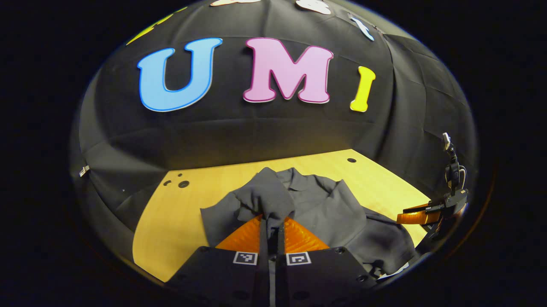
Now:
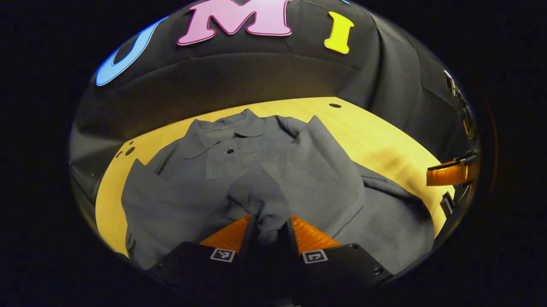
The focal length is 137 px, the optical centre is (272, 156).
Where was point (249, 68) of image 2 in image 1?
[294, 130]
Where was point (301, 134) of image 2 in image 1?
[334, 191]
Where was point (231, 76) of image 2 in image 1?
[280, 136]
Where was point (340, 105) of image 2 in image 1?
[355, 160]
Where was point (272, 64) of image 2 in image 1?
[311, 128]
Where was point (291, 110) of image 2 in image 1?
[319, 165]
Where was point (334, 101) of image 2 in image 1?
[351, 155]
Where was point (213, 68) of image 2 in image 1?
[268, 128]
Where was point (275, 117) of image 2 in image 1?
[314, 176]
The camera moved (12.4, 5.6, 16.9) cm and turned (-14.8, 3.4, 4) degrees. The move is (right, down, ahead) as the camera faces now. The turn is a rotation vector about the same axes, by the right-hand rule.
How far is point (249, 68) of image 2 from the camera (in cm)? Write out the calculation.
Match in image 1: (294, 130)
Lens distortion: too large to triangulate
Depth by eye ≈ 35.8 cm
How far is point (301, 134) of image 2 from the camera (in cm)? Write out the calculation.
Match in image 1: (334, 191)
Lens distortion: too large to triangulate
Depth by eye ≈ 25.6 cm
